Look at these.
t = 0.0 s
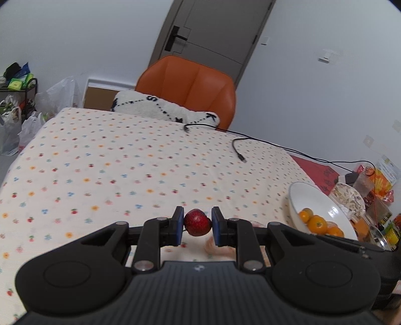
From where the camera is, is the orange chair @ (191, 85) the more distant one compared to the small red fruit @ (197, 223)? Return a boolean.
True
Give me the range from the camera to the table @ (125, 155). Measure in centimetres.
Its depth is about 29 cm.
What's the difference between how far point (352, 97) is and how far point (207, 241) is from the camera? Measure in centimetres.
My estimate is 51 cm.
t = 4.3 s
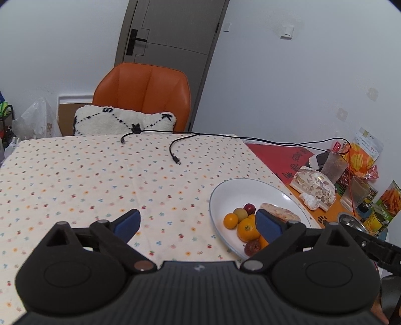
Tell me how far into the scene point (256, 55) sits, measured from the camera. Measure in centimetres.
The depth is 109 cm.
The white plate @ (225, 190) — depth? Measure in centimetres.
Estimated at 34 cm.
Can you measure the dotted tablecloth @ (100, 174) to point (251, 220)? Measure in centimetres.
It's about 29 cm.
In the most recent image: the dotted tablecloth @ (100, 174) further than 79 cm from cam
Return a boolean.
False
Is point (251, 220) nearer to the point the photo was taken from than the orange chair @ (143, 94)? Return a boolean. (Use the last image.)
True
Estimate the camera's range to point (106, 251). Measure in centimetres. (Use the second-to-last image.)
Approximately 6 cm.
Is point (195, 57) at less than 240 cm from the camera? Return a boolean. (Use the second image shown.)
True
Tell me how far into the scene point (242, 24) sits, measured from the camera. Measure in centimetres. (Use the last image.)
Approximately 115 cm.
